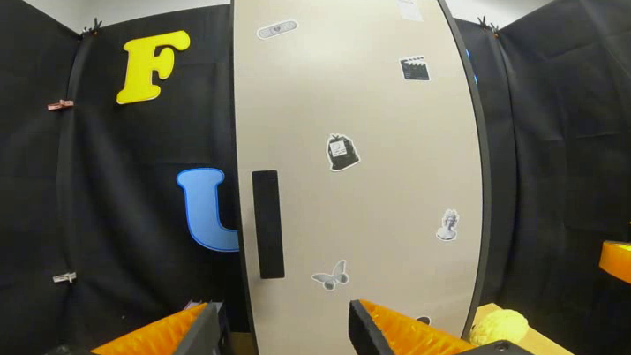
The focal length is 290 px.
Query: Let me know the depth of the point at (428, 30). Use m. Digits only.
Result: 0.396
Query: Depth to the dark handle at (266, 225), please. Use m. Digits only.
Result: 0.384
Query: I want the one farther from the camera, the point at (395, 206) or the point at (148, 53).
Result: point at (148, 53)
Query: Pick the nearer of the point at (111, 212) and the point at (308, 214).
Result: point at (308, 214)
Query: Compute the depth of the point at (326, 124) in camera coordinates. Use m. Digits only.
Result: 0.388
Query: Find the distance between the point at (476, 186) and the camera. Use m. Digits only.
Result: 0.401
